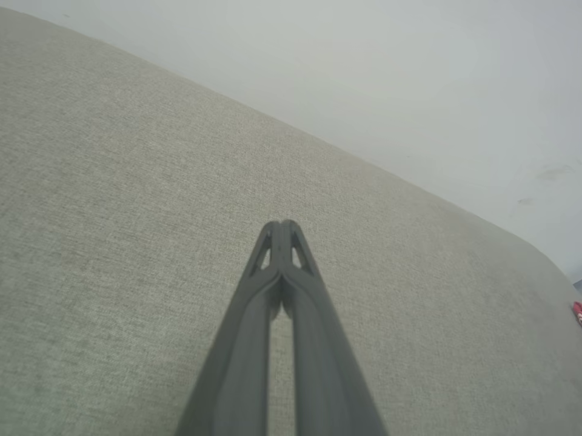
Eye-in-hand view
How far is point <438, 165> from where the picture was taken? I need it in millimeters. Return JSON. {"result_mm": 702}
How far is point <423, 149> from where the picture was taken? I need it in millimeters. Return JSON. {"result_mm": 675}
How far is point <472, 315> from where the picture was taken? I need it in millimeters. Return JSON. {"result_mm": 303}
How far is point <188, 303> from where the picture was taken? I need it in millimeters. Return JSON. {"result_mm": 183}
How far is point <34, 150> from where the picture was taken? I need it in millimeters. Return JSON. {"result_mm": 203}
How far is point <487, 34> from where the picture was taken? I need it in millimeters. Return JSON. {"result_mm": 519}
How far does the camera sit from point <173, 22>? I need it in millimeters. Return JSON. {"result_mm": 524}
